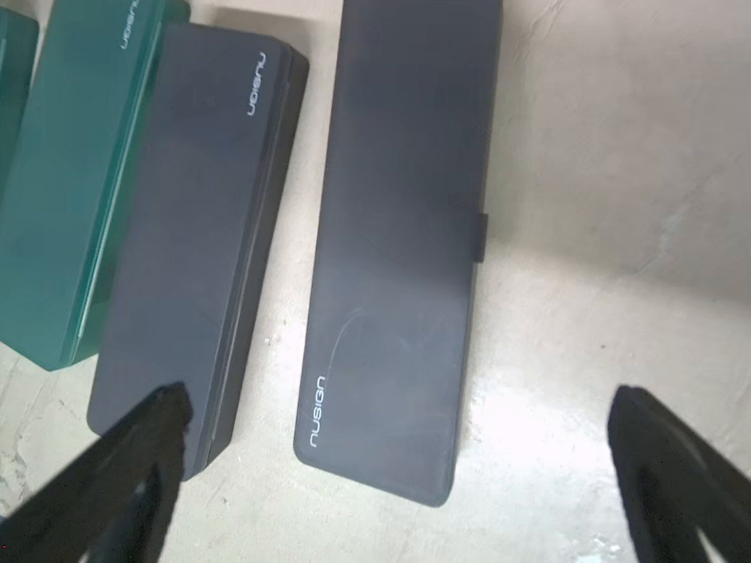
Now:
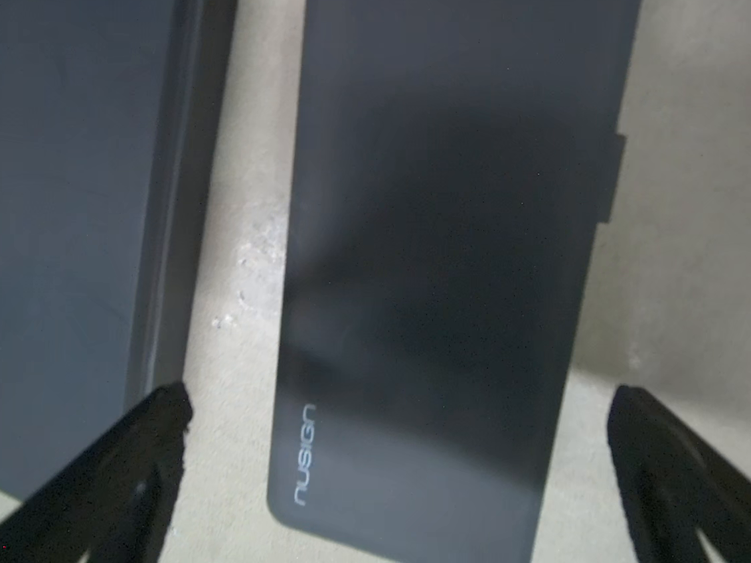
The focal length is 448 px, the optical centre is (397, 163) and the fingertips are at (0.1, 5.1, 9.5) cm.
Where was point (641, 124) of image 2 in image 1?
[514, 210]
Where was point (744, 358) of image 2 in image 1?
[589, 358]
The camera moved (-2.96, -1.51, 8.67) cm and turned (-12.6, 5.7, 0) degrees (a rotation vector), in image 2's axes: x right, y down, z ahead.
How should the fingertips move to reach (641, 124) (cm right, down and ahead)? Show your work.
Same point in image 1: (514, 210)
Lens distortion: small
Corrected for the turn = (514, 210) rotated by (12.6, -5.7, 0) degrees = (467, 111)
Disparity in x = 467 − 641 = -174 px
Pixels from centre = 467 − 397 = 70 px
Depth = (focal length × move right − pixels from centre × move ahead) ÷ disparity = (448 × (-2.96) − 70 × 8.67) ÷ (-174) = (-1326.08 − 606.9) ÷ (-174) = -1932.98 ÷ (-174) = 11.1 cm
Right of the camera = (x − centre x) × depth ÷ focal length = (641 − 397) × 11.1 ÷ 448 = 6.0 cm
Down from the camera = (y − centre y) × depth ÷ focal length = (124 − 163) × 11.1 ÷ 448 = -1.0 cm
Offset = (right, down, depth) − fingertips = (6.0, -1.0, 11.1) − (0.1, 5.1, 9.5) = (5.9, -6.1, 1.6) cm
Between the fingers? no
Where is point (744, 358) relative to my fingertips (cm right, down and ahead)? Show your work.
Same point in image 1: (589, 358)
Lens distortion: small
Corrected for the turn = (589, 358) rotated by (12.6, -5.7, 0) degrees = (528, 245)
Disparity in x = 528 − 744 = -216 px
Pixels from centre = 528 − 397 = 131 px
Depth = (focal length × move right − pixels from centre × move ahead) ÷ disparity = (448 × (-2.96) − 131 × 8.67) ÷ (-216) = (-1326.08 − 1135.77) ÷ (-216) = -2461.85 ÷ (-216) = 11.4 cm
Right of the camera ≈ 8.8 cm
Down from the camera ≈ 4.6 cm
Offset = (right, down, depth) − fingertips = (8.8, 4.6, 11.4) − (0.1, 5.1, 9.5) = (8.7, -0.5, 1.9) cm
Between the fingers? no
